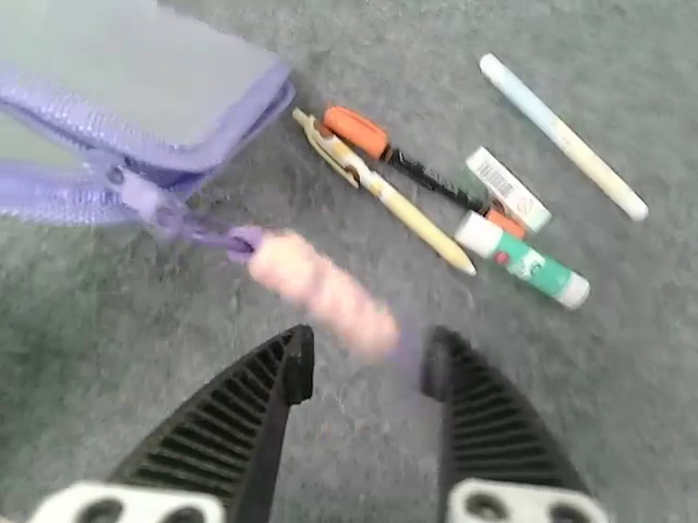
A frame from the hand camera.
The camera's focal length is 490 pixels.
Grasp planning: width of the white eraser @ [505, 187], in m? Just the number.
0.018
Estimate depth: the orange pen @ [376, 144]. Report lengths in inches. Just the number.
11.6
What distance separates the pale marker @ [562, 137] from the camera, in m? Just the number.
0.309
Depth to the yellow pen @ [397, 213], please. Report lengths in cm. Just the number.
29.2
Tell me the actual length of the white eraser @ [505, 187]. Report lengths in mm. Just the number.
59
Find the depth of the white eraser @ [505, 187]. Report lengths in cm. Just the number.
29.2
